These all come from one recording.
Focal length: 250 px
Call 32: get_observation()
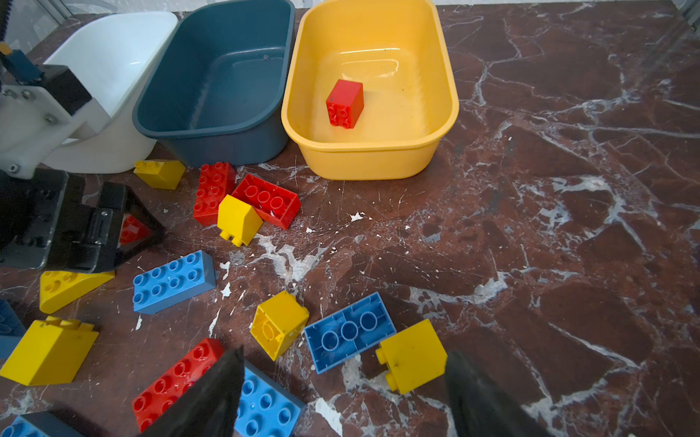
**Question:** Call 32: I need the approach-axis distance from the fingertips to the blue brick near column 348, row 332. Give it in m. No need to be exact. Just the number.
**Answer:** 0.07

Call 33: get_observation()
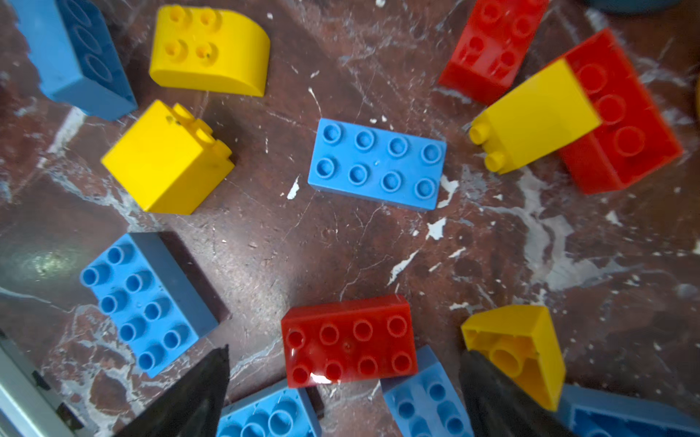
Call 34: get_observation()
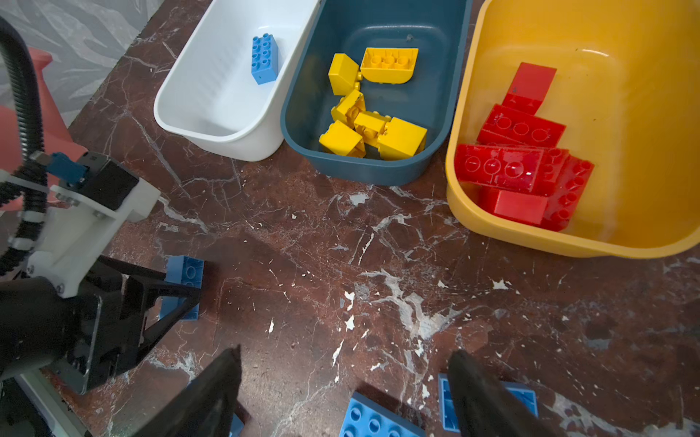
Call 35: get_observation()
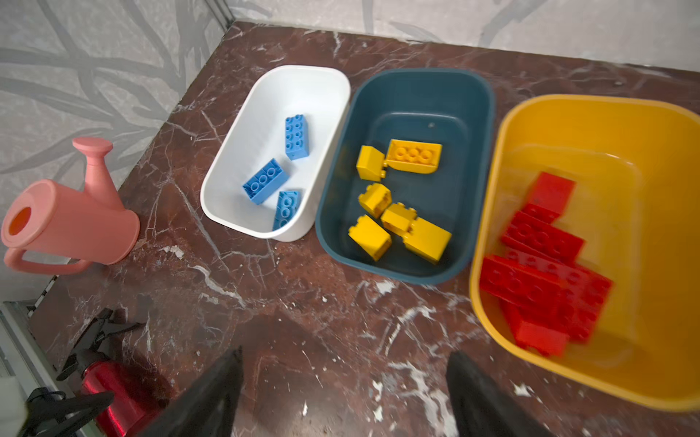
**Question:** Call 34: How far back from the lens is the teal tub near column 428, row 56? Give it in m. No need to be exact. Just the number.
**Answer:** 0.31

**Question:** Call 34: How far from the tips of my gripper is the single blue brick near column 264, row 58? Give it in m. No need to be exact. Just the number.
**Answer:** 0.38

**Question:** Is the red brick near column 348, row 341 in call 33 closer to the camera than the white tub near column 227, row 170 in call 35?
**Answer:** Yes.

